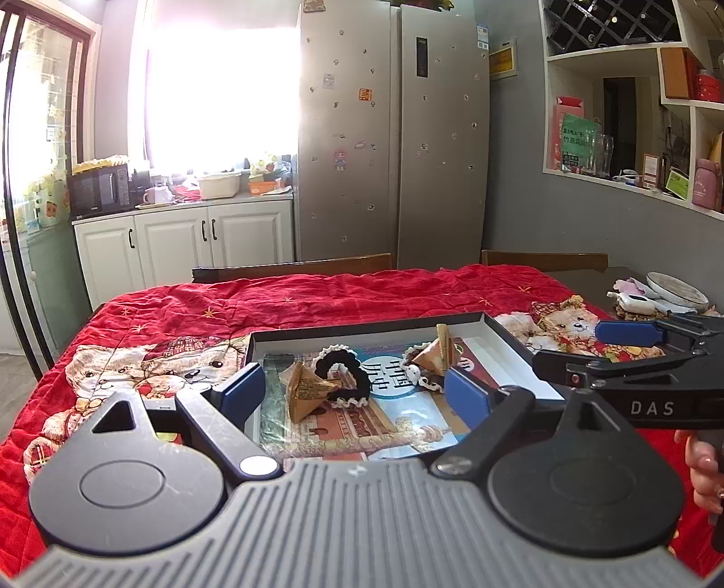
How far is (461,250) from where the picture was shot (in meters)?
1.630

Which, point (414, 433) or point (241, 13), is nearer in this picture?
point (414, 433)

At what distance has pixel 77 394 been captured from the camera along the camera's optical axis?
29.2 cm

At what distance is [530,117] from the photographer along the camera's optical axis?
4.054ft

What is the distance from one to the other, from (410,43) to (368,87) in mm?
309

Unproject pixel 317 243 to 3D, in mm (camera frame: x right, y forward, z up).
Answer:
(-180, 1470, 193)

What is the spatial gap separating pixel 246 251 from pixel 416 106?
1.140 meters

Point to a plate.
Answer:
[677, 292]

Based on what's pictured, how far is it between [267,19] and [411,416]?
7.777 ft

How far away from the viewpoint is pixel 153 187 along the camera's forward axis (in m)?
1.717

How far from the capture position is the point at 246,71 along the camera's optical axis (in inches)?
69.17

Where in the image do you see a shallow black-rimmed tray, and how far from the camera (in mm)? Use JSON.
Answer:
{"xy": [362, 327], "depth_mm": 425}

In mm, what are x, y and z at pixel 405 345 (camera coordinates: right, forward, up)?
(61, 432, -75)

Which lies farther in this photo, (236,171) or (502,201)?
(236,171)

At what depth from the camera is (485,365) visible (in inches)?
15.38

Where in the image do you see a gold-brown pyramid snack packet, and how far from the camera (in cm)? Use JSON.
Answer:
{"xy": [308, 390], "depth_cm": 30.6}

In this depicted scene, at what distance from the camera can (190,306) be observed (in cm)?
52.6

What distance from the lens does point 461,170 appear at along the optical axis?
1482mm

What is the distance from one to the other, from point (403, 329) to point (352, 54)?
50.43 inches
